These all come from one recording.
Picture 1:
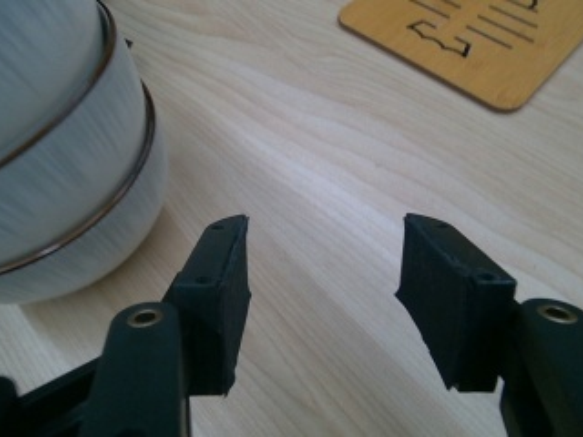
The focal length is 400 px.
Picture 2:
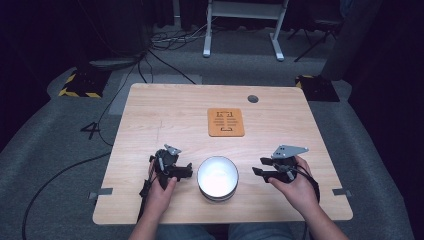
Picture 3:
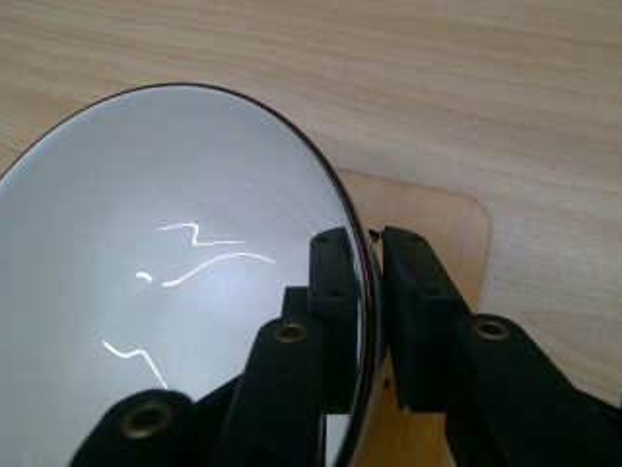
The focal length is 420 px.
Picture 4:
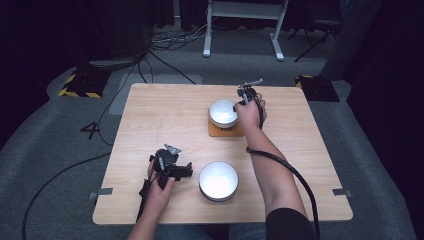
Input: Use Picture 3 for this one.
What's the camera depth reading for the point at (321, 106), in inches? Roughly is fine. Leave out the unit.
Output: 7
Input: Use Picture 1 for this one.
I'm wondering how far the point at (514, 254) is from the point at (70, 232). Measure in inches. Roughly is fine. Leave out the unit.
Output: 8
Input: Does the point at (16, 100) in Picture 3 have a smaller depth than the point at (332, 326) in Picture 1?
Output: no
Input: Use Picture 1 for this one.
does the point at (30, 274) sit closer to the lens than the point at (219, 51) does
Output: yes
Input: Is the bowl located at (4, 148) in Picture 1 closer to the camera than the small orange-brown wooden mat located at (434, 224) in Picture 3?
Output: yes
